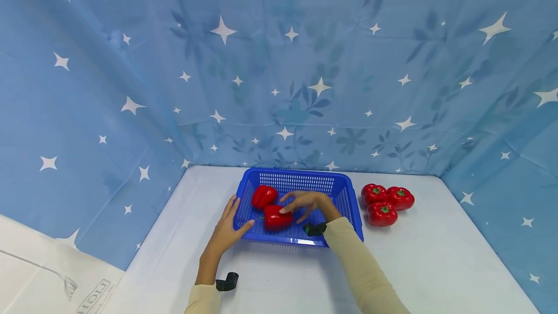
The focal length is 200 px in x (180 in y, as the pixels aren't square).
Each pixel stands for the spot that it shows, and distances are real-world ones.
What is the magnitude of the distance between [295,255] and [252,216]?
0.18m

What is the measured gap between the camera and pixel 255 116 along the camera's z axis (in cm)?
66.1

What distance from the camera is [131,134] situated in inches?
20.43

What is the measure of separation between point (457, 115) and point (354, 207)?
420 millimetres

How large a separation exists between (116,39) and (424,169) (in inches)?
39.14

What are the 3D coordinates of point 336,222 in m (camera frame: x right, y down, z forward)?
(0.136, 0.163, 0.457)

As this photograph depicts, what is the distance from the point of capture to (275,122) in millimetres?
689

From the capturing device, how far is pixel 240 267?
54.9 cm

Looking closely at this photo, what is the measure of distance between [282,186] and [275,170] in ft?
0.21

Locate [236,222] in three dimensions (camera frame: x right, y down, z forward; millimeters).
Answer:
(-108, 199, 561)

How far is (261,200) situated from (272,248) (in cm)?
15.7

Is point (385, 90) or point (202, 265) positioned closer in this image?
point (202, 265)

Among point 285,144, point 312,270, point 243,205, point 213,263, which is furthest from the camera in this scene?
point 285,144

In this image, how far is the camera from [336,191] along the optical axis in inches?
27.14

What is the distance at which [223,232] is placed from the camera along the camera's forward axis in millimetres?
498

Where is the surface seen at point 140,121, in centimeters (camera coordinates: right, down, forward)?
(-36.1, -10.6, 55.0)

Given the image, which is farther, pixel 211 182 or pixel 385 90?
pixel 211 182

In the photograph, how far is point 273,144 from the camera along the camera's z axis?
76.0cm

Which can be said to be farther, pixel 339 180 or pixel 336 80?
pixel 339 180

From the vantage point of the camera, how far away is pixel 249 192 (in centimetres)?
68.2

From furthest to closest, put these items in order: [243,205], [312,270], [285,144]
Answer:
[285,144]
[243,205]
[312,270]

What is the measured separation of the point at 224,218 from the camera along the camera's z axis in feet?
1.76

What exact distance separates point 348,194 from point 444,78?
0.42m
